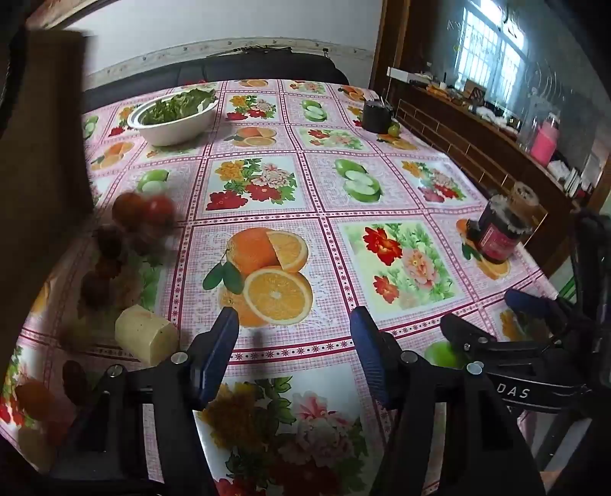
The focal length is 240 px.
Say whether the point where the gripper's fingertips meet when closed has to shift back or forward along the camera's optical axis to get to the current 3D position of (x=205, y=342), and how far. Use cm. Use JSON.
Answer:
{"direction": "back", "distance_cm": 4.6}

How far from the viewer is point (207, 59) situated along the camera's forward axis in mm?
1003

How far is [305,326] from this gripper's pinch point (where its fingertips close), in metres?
0.02

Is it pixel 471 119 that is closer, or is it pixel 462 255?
pixel 462 255

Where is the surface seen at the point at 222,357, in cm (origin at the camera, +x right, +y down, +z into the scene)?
(-2.9, 4.4, 8.7)

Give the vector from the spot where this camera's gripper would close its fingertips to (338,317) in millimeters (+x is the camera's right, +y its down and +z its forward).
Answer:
(30, 10, 22)

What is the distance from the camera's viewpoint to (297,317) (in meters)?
0.15

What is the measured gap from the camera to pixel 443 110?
0.71m

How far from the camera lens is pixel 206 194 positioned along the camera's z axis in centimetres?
22.7

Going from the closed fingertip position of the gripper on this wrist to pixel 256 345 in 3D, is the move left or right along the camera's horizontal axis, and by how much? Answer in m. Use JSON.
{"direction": "left", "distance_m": 0.023}

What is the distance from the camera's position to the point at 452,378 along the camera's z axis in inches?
2.42

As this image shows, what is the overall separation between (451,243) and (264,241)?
0.623 feet

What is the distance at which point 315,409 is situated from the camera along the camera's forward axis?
4.33 inches

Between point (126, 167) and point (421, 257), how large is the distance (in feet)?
1.25

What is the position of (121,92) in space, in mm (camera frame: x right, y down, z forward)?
(-1046, -955, 887)

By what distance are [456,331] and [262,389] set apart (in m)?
0.13

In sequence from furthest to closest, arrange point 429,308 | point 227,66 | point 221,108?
1. point 227,66
2. point 221,108
3. point 429,308

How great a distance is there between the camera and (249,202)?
0.735ft

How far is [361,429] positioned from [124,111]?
60.2cm

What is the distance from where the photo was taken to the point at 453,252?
0.660 feet

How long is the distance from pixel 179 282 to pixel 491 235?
29.2 cm

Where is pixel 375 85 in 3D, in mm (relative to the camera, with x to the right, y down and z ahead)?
(536, -1088, 1208)

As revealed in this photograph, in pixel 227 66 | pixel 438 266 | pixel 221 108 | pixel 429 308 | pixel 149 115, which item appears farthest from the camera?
pixel 227 66

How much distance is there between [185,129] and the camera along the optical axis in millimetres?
272

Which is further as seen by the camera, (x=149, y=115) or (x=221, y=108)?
(x=221, y=108)

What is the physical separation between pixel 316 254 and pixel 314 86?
1.527ft

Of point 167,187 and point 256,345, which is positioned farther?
point 167,187
